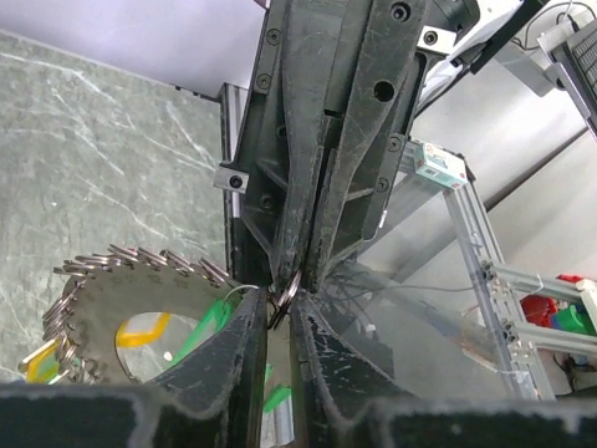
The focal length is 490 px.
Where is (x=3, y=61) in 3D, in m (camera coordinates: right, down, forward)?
(-0.382, -0.210, 0.617)

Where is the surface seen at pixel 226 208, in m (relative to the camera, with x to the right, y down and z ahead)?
(-0.099, -0.021, 0.674)

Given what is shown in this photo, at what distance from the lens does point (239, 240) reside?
648 mm

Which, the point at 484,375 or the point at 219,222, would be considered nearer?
the point at 219,222

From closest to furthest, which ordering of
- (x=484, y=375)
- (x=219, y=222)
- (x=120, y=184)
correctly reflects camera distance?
(x=120, y=184), (x=219, y=222), (x=484, y=375)

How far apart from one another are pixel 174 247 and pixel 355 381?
546 mm

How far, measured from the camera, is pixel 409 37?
7.13 inches

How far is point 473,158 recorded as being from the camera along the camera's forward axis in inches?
51.60

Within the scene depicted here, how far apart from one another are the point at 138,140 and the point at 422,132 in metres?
0.748

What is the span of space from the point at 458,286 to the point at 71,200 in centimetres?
76.9

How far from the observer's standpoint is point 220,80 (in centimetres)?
81.2

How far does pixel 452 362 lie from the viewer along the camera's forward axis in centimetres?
87.8

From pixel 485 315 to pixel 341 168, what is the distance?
31.31 inches

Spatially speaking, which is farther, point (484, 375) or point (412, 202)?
point (412, 202)

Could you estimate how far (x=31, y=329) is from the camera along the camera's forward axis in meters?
0.463

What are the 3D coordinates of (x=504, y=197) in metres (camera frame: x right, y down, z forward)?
(0.618, -0.080, 1.484)

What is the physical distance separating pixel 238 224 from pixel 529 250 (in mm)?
1390

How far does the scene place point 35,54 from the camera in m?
0.651

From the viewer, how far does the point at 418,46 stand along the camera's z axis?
19.5 centimetres

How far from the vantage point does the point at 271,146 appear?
0.650ft

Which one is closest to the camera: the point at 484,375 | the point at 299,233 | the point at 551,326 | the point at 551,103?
the point at 299,233

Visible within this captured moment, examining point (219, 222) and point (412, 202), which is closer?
point (219, 222)

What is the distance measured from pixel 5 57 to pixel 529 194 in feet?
4.507
